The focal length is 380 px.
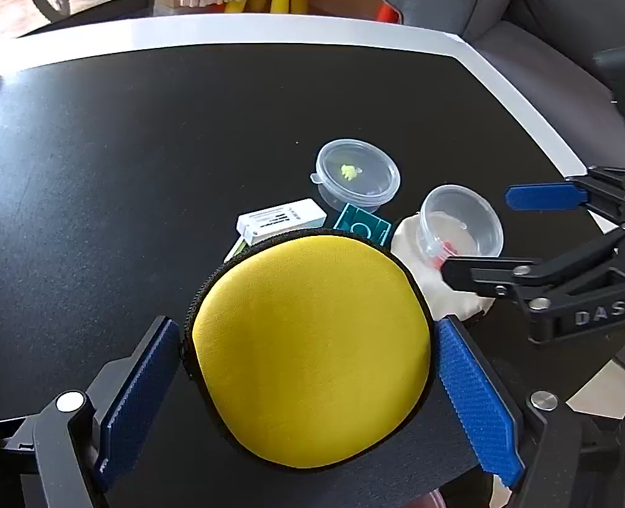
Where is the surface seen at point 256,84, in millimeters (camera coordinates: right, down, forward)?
(-53, -160, 335)

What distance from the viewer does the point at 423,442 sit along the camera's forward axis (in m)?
0.187

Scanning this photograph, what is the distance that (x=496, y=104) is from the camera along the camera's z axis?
1.413 ft

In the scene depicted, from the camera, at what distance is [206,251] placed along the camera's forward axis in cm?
22.6

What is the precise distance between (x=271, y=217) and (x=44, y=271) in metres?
0.147

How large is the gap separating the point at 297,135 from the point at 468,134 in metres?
0.189

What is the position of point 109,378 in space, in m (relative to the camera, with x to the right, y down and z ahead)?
(-0.049, 0.031, 0.081)

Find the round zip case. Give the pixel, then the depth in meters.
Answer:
(310, 351), 0.104 meters

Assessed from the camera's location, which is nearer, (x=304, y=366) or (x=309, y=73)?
(x=304, y=366)

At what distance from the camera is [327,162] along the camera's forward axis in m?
0.260

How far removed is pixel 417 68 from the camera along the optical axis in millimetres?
431

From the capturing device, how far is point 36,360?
0.162 meters

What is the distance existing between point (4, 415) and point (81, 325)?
0.236 ft

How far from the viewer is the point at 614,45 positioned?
2.275ft

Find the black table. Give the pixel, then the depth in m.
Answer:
[86, 189], 0.230 m

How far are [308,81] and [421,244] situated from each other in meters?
0.218

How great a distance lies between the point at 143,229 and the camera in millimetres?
224

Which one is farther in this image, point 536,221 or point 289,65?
point 289,65

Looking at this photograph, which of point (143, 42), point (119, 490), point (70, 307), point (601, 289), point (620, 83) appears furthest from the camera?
point (143, 42)
